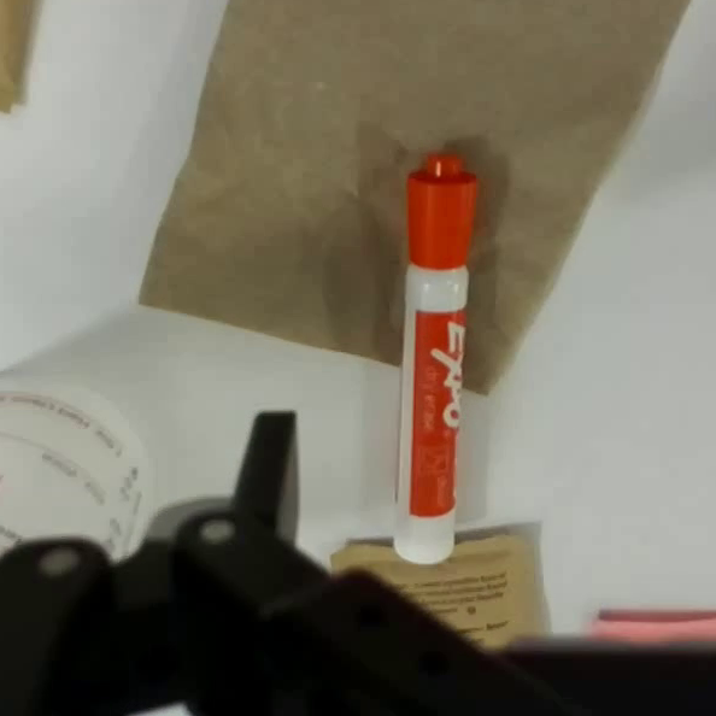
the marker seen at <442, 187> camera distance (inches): 9
